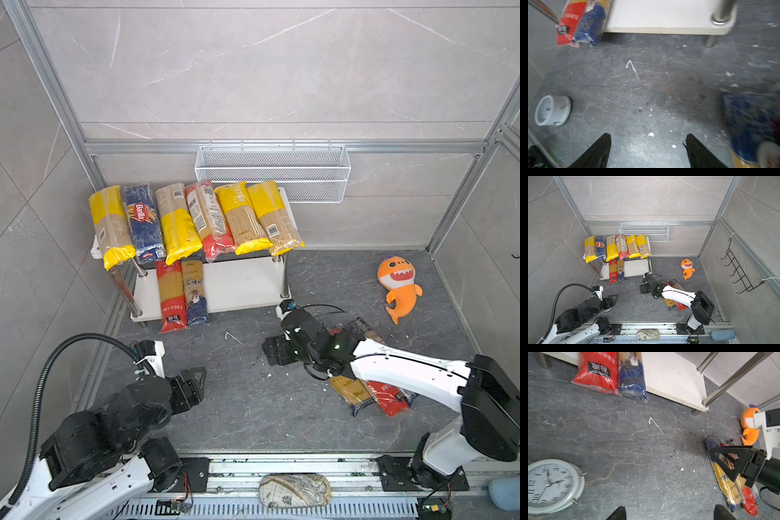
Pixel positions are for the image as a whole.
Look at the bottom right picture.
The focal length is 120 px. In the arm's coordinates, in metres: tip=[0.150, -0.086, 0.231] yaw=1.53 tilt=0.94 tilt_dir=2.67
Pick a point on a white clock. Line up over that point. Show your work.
White clock: pixel (546, 486)
Spot straight below the gripper: (622, 502)
Offset right in the image ≈ -0.130 m
Offset up in the image ≈ 0.028 m
Image right, in the arm's axes = (cos(yaw), sin(yaw)) = (cos(1.53), sin(1.53)) = (0.041, 0.999)
Image up, in the arm's axes = (-sin(yaw), cos(yaw)) = (-0.999, 0.041)
Move = offset right · image right + offset up · image up = -0.130 · (0.041, 0.999) + 0.028 · (-0.999, 0.041) = (-0.033, -0.129) m
Target = tip + move = (0.150, -0.086) + (-0.033, -0.129) = (0.117, -0.215) m
Length of the move = √((-0.033)² + (-0.129)²) = 0.133 m
Lined up already (within 0.02 m)? 0.133 ≥ 0.02, so no
